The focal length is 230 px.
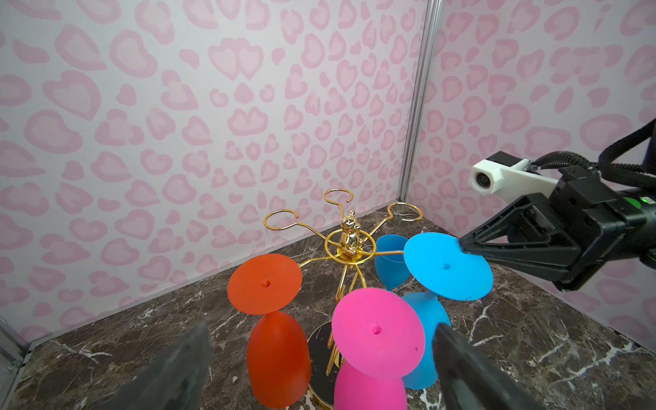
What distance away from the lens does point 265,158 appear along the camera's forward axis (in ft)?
2.11

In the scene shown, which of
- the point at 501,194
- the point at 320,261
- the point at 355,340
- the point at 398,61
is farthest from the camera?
the point at 398,61

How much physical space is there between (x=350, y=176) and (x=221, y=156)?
437mm

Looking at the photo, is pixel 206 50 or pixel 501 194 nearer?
pixel 501 194

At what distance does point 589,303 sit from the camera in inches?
22.87

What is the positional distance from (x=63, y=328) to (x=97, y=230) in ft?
0.82

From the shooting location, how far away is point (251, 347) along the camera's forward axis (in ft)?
0.92

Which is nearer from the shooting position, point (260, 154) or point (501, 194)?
point (501, 194)

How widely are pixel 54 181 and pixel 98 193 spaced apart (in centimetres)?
6.5

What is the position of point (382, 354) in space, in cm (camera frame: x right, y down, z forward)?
(4.8, 10.9, 17.8)

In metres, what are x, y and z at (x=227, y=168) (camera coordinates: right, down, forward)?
(-0.245, -0.087, 0.602)

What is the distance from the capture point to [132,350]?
0.49m

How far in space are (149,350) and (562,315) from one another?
92.7 centimetres

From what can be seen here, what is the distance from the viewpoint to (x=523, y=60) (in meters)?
0.57

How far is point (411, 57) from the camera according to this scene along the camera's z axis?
752 millimetres

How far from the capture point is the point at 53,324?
53.4 centimetres

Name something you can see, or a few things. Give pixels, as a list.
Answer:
- gold wire wine glass rack [349,241]
- darker blue glass [389,263]

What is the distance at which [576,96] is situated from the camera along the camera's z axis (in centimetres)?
51.5
